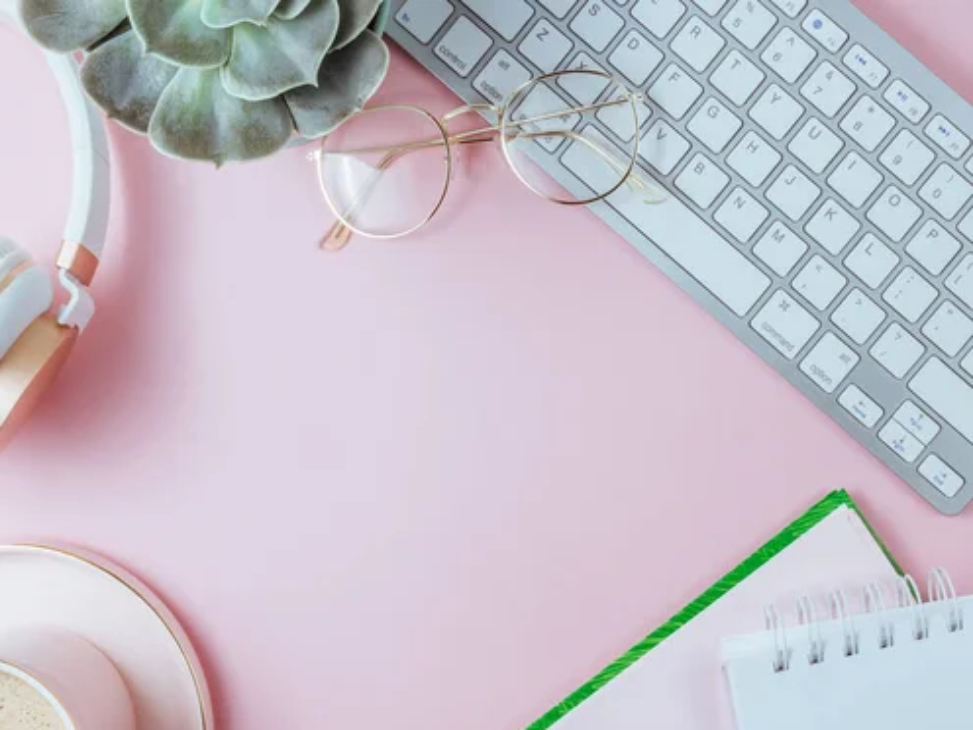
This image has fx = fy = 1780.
Teleop here, how wide is the clear eyeglass lens @ x=385, y=169 so I can set the jaws?
approx. 5.1 cm
how long is the gold eyeglasses frame @ x=481, y=136
approx. 12.5 cm
Length of the keyboard key @ x=681, y=236?
approx. 8.9 cm
depth from camera for the keyboard key @ x=681, y=236
approx. 65.2 cm
How long would a straight line from the notebook cover @ x=695, y=613 to the keyboard key @ x=681, y=236 be?
approx. 14.1 cm
